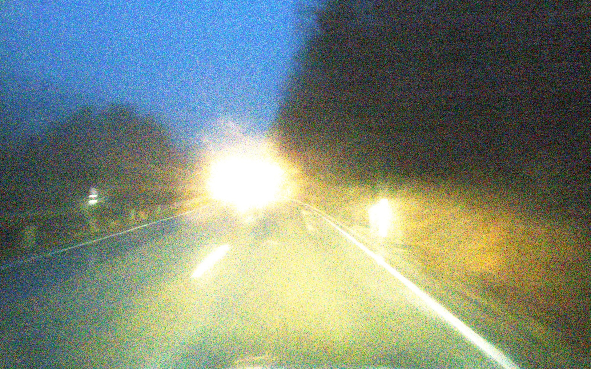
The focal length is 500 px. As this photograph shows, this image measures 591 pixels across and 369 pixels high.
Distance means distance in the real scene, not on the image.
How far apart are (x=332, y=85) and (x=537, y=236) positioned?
1001 inches

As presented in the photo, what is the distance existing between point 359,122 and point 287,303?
90.5 ft

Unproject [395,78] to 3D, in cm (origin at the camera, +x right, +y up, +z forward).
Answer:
(507, 525, 2655)

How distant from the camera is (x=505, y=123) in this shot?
1347 cm

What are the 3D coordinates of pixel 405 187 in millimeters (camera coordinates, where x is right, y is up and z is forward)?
(4977, -273, 23593)

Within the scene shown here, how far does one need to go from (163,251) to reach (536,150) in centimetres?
846

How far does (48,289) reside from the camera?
23.0 ft

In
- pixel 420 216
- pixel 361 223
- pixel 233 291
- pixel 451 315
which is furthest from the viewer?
pixel 361 223

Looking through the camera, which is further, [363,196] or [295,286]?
[363,196]

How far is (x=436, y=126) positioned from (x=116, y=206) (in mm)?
13875

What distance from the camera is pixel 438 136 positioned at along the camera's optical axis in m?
19.4

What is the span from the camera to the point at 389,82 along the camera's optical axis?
24443 millimetres

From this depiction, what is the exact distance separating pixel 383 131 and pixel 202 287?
77.9ft

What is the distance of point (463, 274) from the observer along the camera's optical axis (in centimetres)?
822

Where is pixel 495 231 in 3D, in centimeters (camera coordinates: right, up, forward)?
(411, -100, 1047)

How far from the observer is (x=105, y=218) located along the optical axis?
51.0 ft

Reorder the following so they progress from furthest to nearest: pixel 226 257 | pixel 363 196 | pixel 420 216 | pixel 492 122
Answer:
pixel 363 196 → pixel 420 216 → pixel 492 122 → pixel 226 257

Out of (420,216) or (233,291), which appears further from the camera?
(420,216)

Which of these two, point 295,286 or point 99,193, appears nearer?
point 295,286

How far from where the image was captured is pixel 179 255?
9.91 metres

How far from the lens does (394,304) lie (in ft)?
21.2

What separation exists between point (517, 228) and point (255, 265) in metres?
5.29

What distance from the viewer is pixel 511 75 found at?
42.4 ft
